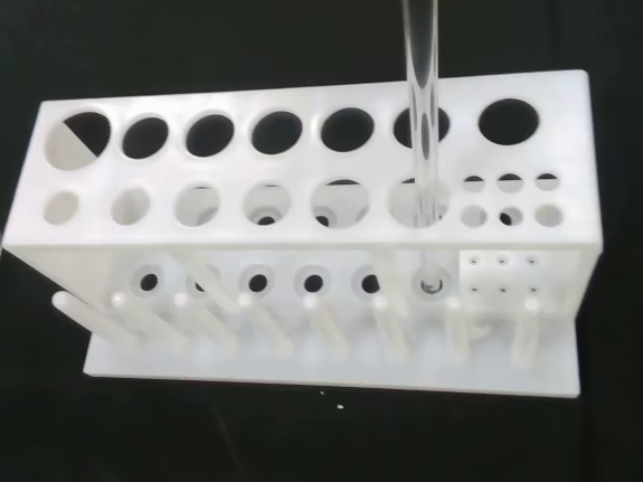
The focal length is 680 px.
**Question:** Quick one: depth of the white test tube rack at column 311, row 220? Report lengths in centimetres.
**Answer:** 25.0 cm

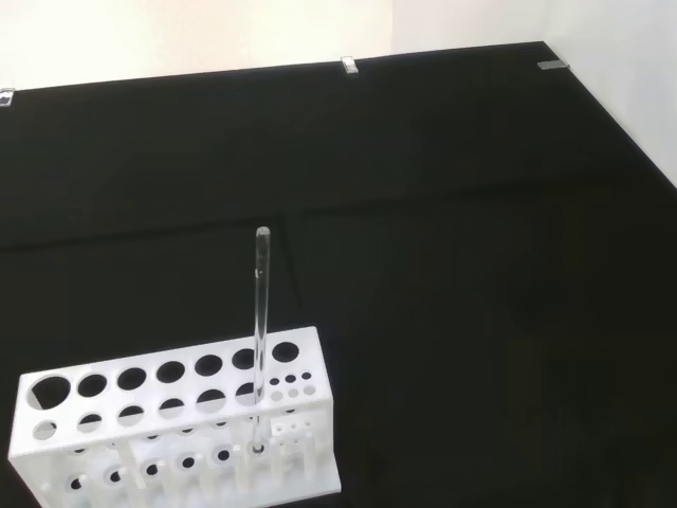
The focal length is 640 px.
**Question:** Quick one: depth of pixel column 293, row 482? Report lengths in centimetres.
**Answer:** 52.2 cm

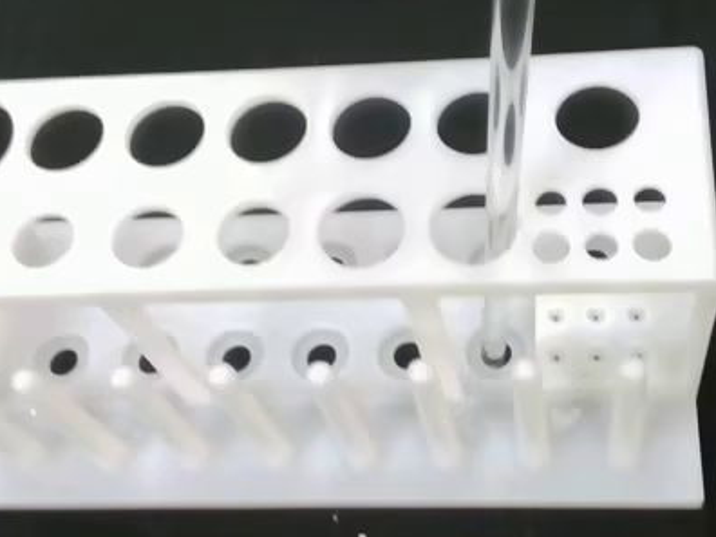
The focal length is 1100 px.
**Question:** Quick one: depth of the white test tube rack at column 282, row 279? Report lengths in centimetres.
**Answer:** 27.7 cm

